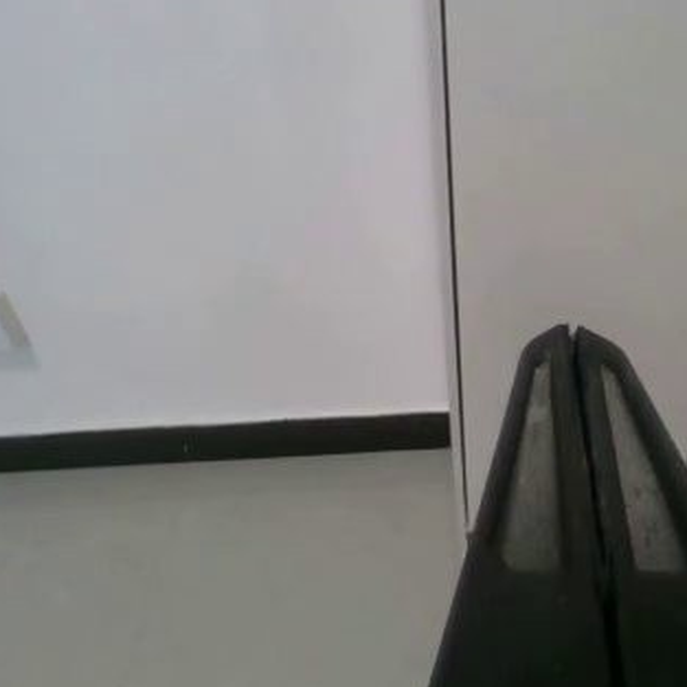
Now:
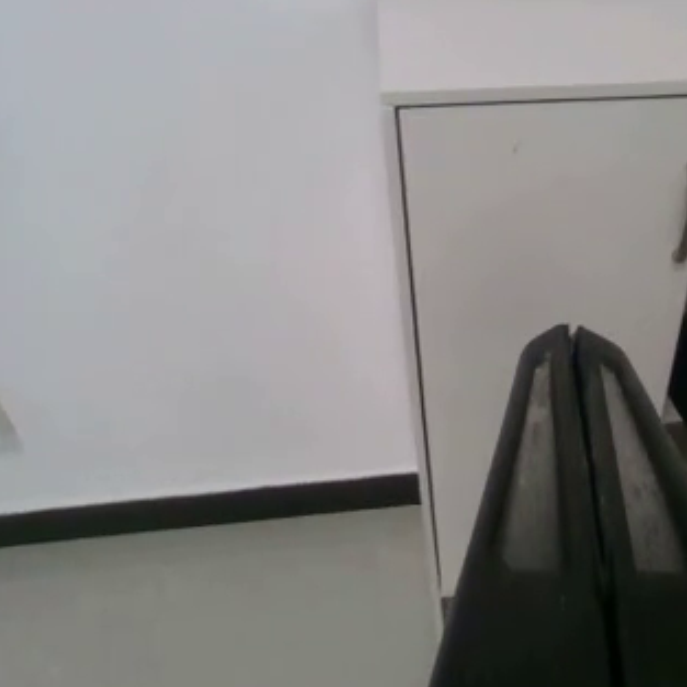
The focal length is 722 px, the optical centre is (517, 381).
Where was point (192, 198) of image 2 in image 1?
[218, 83]
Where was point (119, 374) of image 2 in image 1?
[139, 284]
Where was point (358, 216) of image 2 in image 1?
[395, 111]
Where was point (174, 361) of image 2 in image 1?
[196, 271]
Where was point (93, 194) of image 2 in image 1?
[114, 74]
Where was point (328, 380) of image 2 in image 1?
[356, 302]
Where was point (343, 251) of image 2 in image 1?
[377, 152]
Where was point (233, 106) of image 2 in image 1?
out of view
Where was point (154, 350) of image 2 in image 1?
[175, 258]
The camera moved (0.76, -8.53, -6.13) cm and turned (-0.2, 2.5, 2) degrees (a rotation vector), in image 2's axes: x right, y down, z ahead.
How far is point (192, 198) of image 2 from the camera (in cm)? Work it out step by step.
In image 1: (218, 83)
Lens distortion: small
Corrected for the turn = (218, 83) rotated by (0.2, -2.5, -2) degrees = (169, 86)
Disparity in y = 86 - 198 = -112 px
Pixels from centre = 86 - 381 = -295 px
Depth = (focal length * move down - pixels from centre * move ahead) / disparity = (722 * (-8.53) - (-295) * (-6.13)) / (-112) = (-6158.66 - 1808.35) / (-112) = -7967.01 / (-112) = 71.1 cm
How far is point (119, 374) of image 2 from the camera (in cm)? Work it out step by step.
In image 1: (139, 284)
Lens distortion: small
Corrected for the turn = (139, 284) rotated by (0.2, -2.5, -2) degrees = (94, 293)
Disparity in y = 293 - 374 = -81 px
Pixels from centre = 293 - 381 = -88 px
Depth = (focal length * move down - pixels from centre * move ahead) / disparity = (722 * (-8.53) - (-88) * (-6.13)) / (-81) = (-6158.66 - 539.44) / (-81) = -6698.1 / (-81) = 82.7 cm
